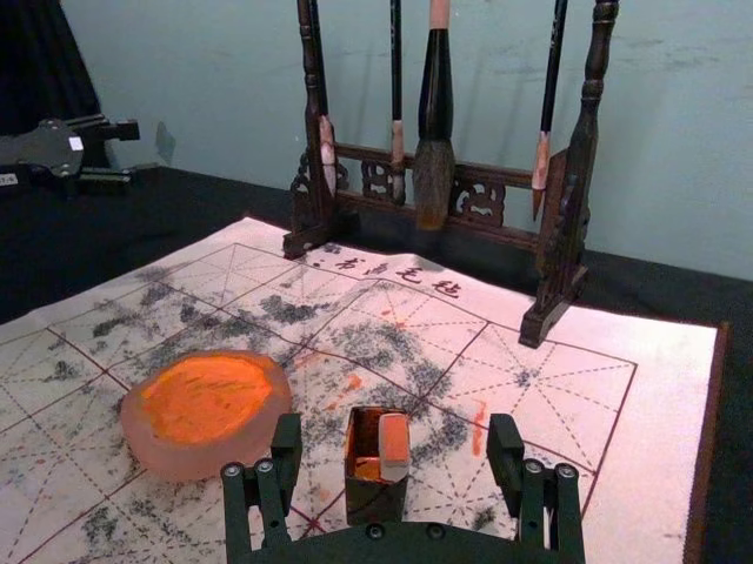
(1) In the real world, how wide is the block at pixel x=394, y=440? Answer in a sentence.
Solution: To grasp the block at pixel x=394, y=440, the gripper must open about 1.2 cm.
